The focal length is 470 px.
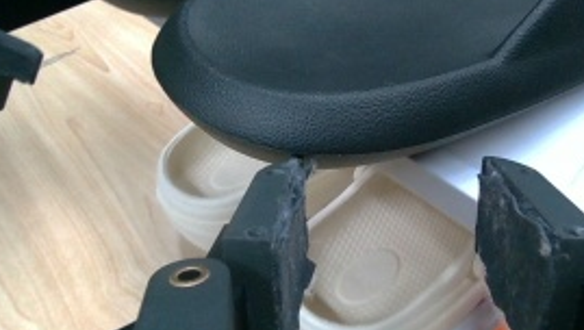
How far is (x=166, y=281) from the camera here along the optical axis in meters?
0.070

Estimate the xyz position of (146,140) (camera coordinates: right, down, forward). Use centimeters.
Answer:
(-11.2, -1.9, 38.9)

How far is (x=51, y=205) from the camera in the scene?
1.162 feet

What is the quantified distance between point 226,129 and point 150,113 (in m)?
0.297

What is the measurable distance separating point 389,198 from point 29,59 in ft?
0.765

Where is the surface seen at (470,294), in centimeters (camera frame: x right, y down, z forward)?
(8.9, 6.5, 22.6)

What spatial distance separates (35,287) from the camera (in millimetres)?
311

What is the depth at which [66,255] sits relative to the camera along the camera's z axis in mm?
325

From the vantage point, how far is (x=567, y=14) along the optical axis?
0.124 m

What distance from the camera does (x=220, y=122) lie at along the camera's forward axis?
5.17 inches

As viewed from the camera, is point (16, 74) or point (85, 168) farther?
point (85, 168)

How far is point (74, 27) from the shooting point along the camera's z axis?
0.503m

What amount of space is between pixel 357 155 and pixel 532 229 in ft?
0.177

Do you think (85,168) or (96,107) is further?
(96,107)

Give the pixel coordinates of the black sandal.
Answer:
[439,20]

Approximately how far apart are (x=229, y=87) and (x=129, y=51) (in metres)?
0.376

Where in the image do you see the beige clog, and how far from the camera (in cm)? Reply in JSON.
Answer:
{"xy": [374, 281], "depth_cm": 24.1}

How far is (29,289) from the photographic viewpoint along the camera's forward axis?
0.311m
